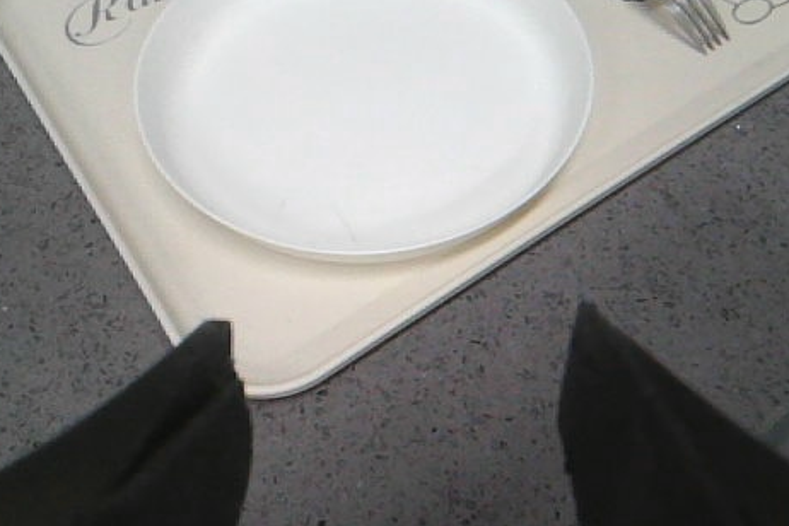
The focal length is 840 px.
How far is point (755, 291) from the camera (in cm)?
29.9
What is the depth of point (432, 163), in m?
0.33
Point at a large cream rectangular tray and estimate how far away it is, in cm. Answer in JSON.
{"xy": [52, 4], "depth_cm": 39.0}
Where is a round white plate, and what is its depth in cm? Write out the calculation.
Location: (362, 81)
Endpoints: (135, 89), (591, 89)
Span in pixels = 591 - 135 = 456 px
Actual span: about 18.1 cm
Depth = focal length * actual span / span in pixels = 840 * 18.1 / 456 = 33.3 cm
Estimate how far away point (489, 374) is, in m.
0.28
